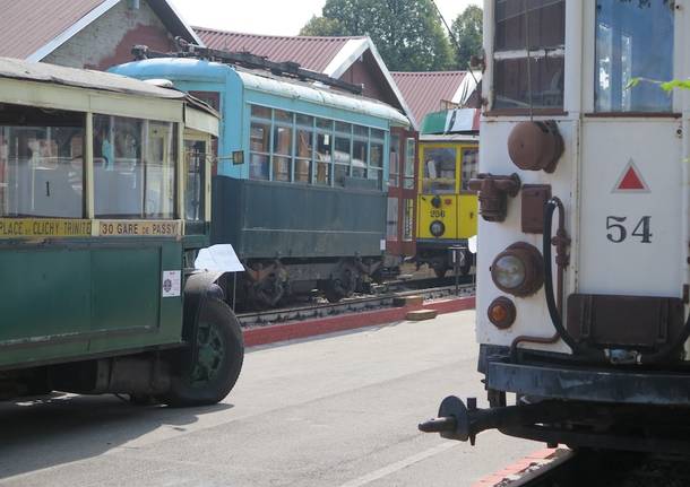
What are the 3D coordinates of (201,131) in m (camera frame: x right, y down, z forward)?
(-1.22, -0.96, 10.57)

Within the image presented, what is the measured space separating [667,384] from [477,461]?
273 centimetres

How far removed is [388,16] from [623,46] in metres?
66.9

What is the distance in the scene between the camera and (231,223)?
16312 mm

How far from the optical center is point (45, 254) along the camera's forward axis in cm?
823

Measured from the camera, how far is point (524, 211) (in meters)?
6.21

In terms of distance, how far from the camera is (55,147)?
861 cm

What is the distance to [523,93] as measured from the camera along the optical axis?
6379 millimetres

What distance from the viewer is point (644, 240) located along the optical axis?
5.93 metres

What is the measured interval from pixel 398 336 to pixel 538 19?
9.72 metres

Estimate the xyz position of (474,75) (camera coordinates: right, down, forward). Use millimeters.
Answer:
(698, -908, 6660)

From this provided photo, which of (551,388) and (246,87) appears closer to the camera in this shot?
(551,388)

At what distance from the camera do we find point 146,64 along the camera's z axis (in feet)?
54.5

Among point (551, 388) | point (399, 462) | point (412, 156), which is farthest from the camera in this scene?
point (412, 156)

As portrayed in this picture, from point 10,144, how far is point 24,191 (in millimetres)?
333

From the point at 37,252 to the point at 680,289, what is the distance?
4.30 m

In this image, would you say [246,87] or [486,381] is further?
[246,87]

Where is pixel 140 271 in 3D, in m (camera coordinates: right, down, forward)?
(-1.50, 0.21, 9.09)

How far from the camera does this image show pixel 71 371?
8.98 m

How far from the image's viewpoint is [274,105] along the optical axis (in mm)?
16891

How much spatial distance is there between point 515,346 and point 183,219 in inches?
161

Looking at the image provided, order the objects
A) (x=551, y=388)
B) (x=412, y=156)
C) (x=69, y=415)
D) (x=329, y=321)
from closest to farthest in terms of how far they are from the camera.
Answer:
(x=551, y=388), (x=69, y=415), (x=329, y=321), (x=412, y=156)

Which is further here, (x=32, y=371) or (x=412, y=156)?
(x=412, y=156)
